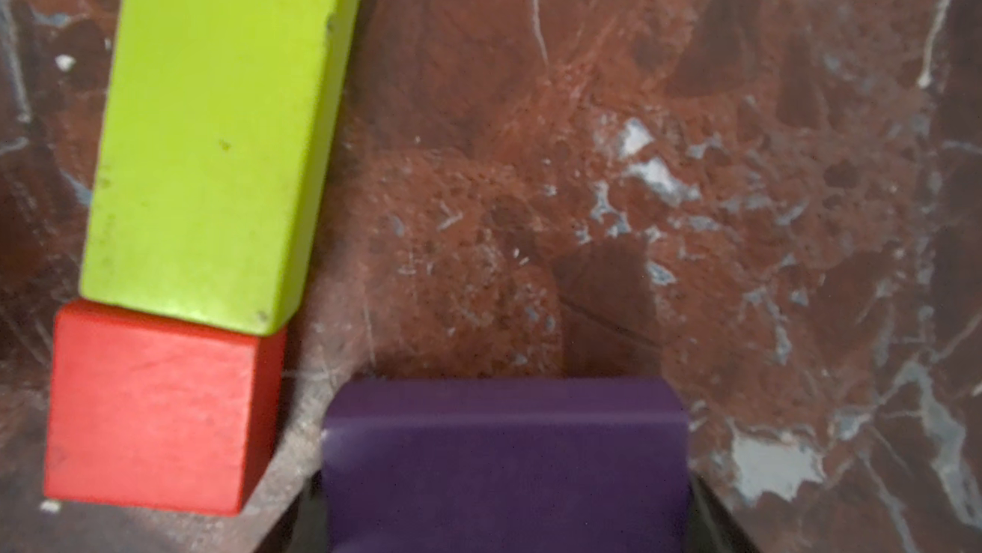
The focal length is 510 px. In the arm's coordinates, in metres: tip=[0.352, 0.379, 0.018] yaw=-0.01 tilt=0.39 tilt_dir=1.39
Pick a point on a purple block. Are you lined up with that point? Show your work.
Purple block: pixel (496, 479)
Spot straight below the gripper: (506, 491)
Error right in the picture ≈ -0.003 m
Error up in the picture ≈ 0.009 m
Picture right, in the arm's axes = (cos(yaw), sin(yaw)) = (cos(-0.01), sin(-0.01)) = (1.000, -0.010)
Picture up, in the arm's axes = (-sin(yaw), cos(yaw)) = (0.010, 1.000)
Move = error right * picture right + error up * picture up = -0.003 * (1.000, -0.010) + 0.009 * (0.010, 1.000) = (-0.003, 0.009) m
Goal = tip + move = (0.352, 0.379) + (-0.003, 0.009) = (0.349, 0.388) m
Length of the move = sqrt((-0.003)^2 + 0.009^2) = 0.009 m
Lined up (within 0.02 m)? 0.009 < 0.02, so yes
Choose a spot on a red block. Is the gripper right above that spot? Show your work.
Red block: pixel (162, 390)
Spot straight below the gripper: (506, 491)
Error right in the picture ≈ -0.055 m
Error up in the picture ≈ 0.024 m
Picture right, in the arm's axes = (cos(yaw), sin(yaw)) = (cos(-0.01), sin(-0.01)) = (1.000, -0.010)
Picture up, in the arm's axes = (-sin(yaw), cos(yaw)) = (0.010, 1.000)
Move = error right * picture right + error up * picture up = -0.055 * (1.000, -0.010) + 0.024 * (0.010, 1.000) = (-0.055, 0.025) m
Goal = tip + move = (0.352, 0.379) + (-0.055, 0.025) = (0.297, 0.404) m
Length of the move = sqrt((-0.055)^2 + 0.025^2) = 0.060 m
Lined up (within 0.02 m)? 0.060 >= 0.02, so no
